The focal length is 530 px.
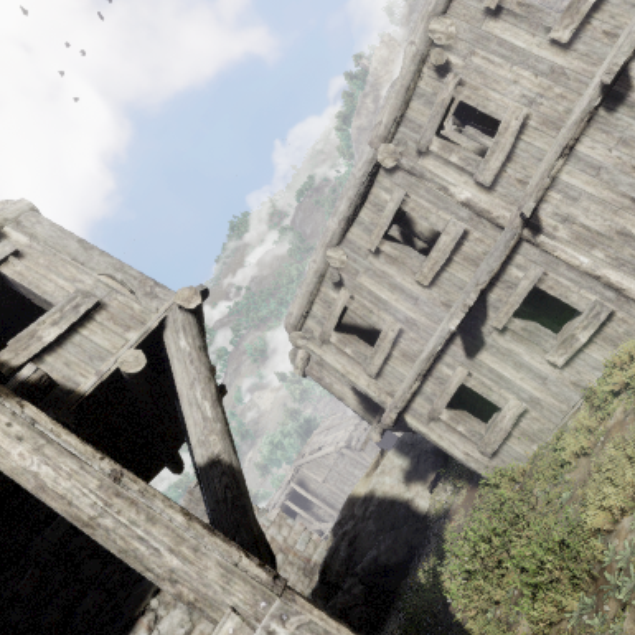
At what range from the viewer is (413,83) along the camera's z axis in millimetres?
8621

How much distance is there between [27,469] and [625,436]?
7.10 meters

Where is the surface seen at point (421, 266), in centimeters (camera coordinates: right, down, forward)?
(195, -97, 971)

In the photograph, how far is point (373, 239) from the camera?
9.95 m

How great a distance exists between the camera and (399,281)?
10.1 metres

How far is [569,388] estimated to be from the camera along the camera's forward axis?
30.7ft

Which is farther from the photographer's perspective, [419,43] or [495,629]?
[419,43]

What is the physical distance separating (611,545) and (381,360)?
5.48m

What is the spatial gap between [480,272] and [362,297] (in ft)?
8.06

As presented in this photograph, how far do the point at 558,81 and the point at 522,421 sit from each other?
600 centimetres

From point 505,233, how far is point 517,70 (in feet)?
8.48

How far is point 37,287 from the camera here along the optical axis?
21.7 feet

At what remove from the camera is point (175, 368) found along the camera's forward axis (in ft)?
21.0

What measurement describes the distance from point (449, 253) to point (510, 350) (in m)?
2.12

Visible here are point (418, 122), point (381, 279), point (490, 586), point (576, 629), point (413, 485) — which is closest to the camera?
point (576, 629)

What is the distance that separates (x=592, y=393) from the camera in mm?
8680

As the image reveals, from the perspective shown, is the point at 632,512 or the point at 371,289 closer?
the point at 632,512

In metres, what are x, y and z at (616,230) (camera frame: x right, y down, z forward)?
(4.71, -1.39, 8.06)

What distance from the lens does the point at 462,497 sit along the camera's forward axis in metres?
13.1

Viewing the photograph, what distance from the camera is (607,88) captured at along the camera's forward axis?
741cm

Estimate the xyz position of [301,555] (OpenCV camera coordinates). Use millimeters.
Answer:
(-607, 9495, 21898)

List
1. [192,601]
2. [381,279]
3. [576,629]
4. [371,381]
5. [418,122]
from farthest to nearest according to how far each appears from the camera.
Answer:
[371,381] → [381,279] → [418,122] → [576,629] → [192,601]

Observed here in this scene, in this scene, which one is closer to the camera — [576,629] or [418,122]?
[576,629]
